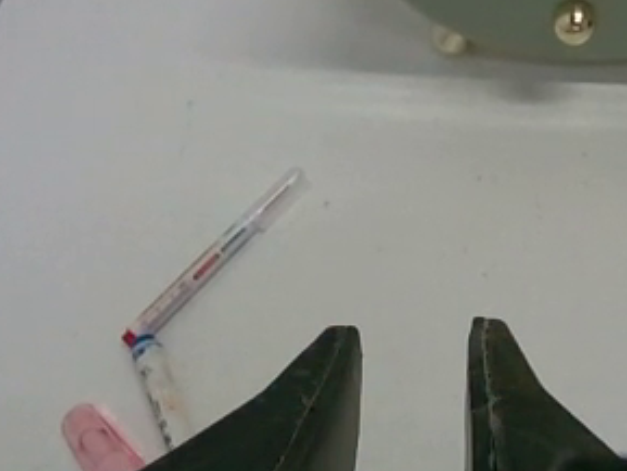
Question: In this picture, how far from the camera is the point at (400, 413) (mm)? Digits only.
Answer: 408

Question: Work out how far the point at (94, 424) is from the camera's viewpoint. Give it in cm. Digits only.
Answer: 44.1

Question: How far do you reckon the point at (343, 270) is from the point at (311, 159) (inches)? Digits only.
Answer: 3.0

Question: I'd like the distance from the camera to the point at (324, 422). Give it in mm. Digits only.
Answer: 105

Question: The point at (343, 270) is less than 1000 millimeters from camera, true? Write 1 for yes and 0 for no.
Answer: 1

